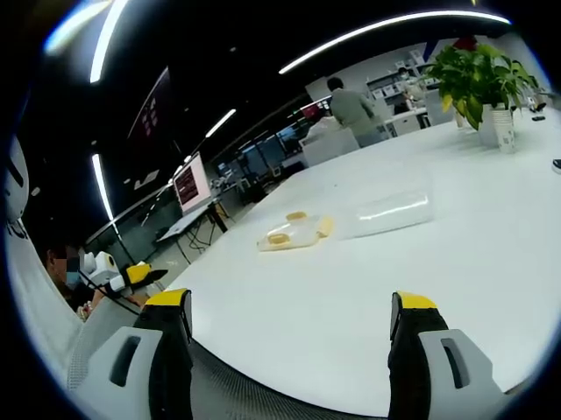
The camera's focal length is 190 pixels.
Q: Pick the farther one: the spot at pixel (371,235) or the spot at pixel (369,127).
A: the spot at pixel (369,127)
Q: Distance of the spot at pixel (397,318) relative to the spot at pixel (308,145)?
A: 1.61 metres
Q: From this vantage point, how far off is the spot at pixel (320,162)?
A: 1.55 metres
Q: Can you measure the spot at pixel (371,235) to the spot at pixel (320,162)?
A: 1.35 metres
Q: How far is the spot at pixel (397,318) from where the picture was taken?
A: 0.07 metres
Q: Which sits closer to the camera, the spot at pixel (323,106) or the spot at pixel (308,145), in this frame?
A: the spot at pixel (308,145)
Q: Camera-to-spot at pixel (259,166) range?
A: 5.67 metres
